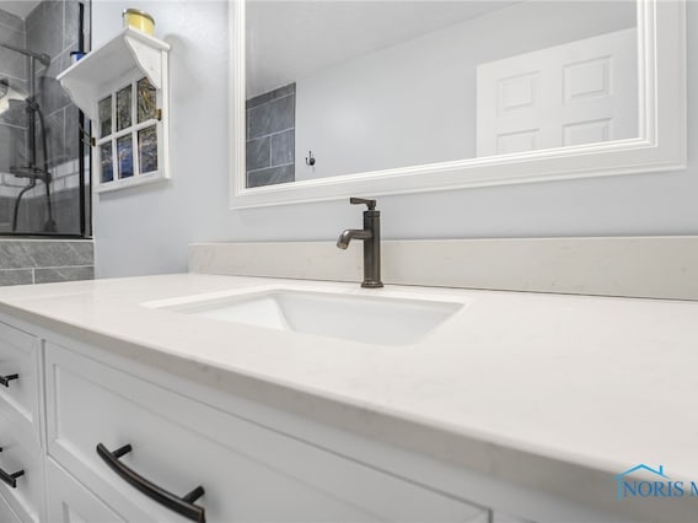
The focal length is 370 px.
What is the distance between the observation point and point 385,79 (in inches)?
37.1

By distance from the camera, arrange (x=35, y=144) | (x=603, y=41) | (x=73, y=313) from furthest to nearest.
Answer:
(x=35, y=144)
(x=603, y=41)
(x=73, y=313)

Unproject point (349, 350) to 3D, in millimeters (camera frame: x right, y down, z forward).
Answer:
(1, 88, 368)

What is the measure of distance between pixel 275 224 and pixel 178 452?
798mm

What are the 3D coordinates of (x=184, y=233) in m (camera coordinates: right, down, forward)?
(-0.61, -0.10, 1.40)

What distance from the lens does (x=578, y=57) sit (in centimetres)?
72

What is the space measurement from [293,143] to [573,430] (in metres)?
1.04

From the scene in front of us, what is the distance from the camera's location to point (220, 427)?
0.36 meters

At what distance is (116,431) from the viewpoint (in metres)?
0.49

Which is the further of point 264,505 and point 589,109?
point 589,109

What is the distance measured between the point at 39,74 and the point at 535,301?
256 cm

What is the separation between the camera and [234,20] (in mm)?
1217

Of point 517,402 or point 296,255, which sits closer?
point 517,402

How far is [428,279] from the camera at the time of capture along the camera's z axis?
847mm

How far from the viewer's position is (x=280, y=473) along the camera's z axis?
0.32 m

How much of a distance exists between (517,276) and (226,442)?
1.99ft

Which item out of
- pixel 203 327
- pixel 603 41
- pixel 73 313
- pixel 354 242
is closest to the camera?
pixel 203 327

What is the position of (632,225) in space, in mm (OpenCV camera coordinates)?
(511, -65, 667)

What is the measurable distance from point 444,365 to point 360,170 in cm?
74

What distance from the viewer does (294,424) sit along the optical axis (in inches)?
12.1

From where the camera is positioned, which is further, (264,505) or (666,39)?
(666,39)

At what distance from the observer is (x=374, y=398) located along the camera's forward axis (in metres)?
0.26

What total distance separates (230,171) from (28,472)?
885 mm
